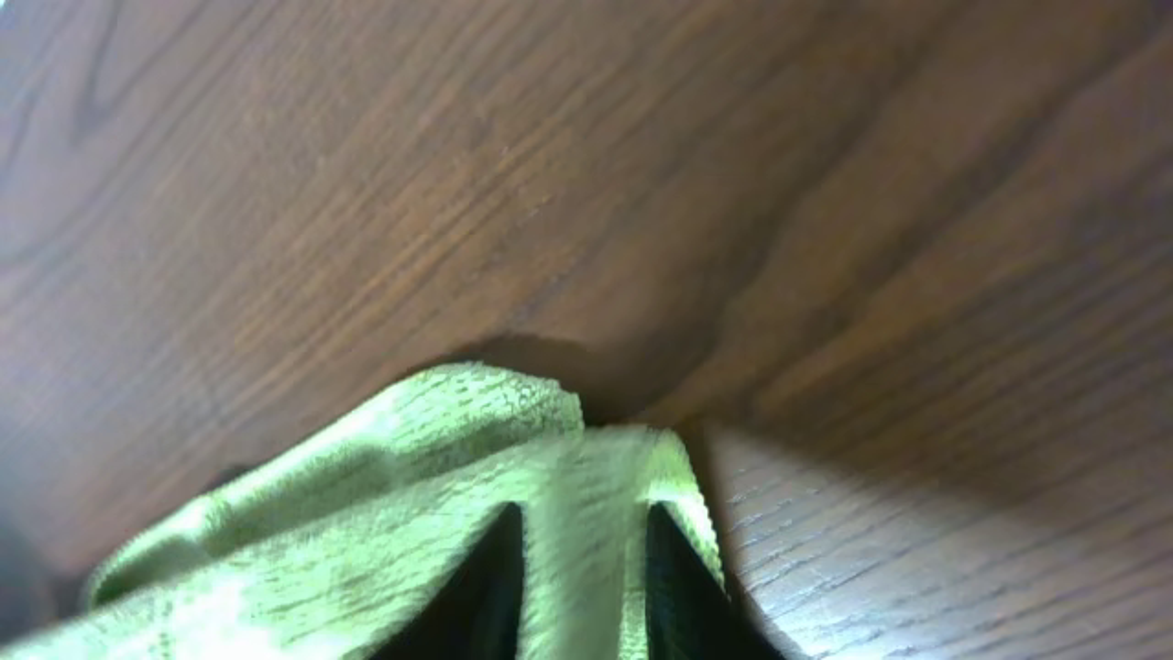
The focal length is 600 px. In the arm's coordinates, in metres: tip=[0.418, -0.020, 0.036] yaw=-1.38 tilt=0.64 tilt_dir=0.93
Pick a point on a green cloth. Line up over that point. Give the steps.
Green cloth: pixel (367, 532)
Spot straight below the gripper: (655, 497)
Gap right in the image ≈ -0.086 m
Gap up in the image ≈ -0.021 m
Image right, in the arm's axes = (cos(yaw), sin(yaw)) = (cos(-1.38), sin(-1.38)) = (0.190, -0.982)
Image up, in the arm's axes = (-sin(yaw), cos(yaw)) = (0.982, 0.190)
Move = gap right × image right + gap up × image up = -0.086 × (0.190, -0.982) + (-0.021) × (0.982, 0.190) = (-0.037, 0.080) m
Target = tip + move = (0.418, -0.020) + (-0.037, 0.080) = (0.381, 0.060) m
Length of the move = √((-0.037)² + 0.080²) = 0.088 m
Lined up before the move (within 0.02 m)? 0.088 ≥ 0.02, so no
